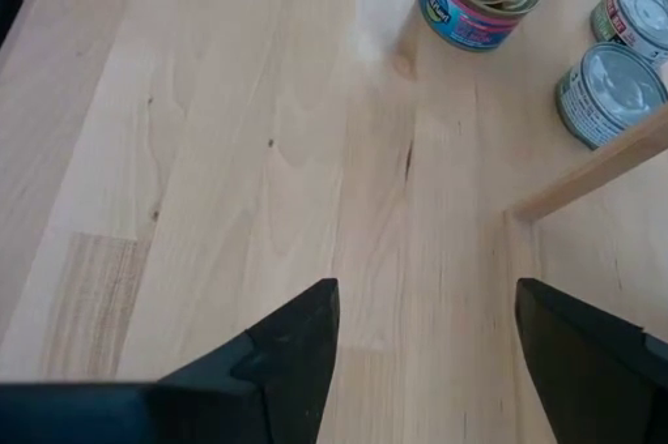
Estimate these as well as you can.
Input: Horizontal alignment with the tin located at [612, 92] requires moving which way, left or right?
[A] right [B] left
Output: [A]
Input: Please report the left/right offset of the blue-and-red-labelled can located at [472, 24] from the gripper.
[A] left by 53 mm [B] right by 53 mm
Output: [B]
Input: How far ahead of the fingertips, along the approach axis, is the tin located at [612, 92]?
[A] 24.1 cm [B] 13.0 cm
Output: [A]
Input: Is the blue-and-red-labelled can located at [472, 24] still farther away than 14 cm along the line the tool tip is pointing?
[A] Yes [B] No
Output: [A]
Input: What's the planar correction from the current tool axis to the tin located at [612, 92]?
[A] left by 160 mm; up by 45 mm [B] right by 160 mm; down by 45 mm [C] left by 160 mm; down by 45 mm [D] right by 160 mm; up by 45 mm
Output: [D]
